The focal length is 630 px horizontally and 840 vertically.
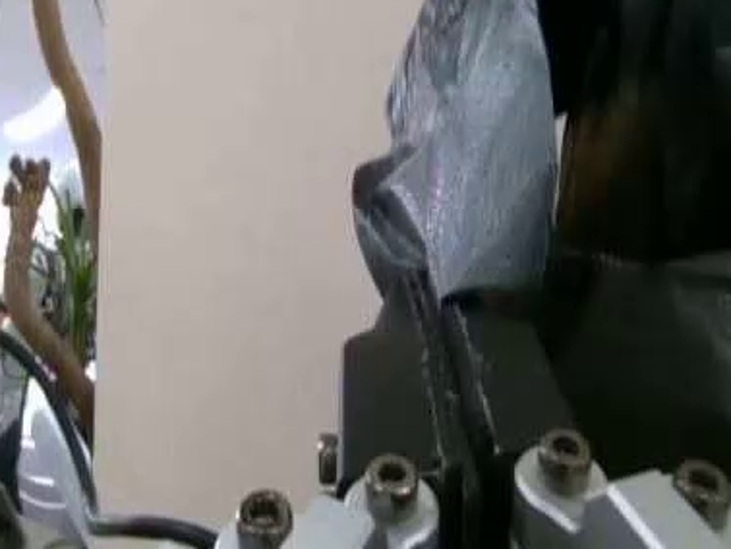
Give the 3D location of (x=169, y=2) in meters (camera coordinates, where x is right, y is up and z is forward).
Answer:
(-0.191, 0.197, 0.613)

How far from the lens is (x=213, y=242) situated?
0.54 m

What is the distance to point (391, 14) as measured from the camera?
18.09 inches

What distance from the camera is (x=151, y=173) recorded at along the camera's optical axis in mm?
599

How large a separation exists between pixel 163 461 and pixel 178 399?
4.5 centimetres

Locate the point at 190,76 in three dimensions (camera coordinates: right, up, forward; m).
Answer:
(-0.162, 0.137, 0.582)

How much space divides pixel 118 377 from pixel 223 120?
214 mm

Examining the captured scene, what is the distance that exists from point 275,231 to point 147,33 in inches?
9.61

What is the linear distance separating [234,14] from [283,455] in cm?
29.0

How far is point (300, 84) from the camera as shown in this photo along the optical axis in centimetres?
50.3

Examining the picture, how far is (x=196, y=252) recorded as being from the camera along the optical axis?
553mm

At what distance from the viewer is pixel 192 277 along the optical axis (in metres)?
0.55

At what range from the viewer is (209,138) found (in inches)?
22.02

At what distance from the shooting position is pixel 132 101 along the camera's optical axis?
2.068 ft

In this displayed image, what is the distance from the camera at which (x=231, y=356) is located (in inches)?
20.39

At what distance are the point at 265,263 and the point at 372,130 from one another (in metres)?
0.12

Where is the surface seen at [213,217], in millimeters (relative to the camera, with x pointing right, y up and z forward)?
(-132, 37, 546)
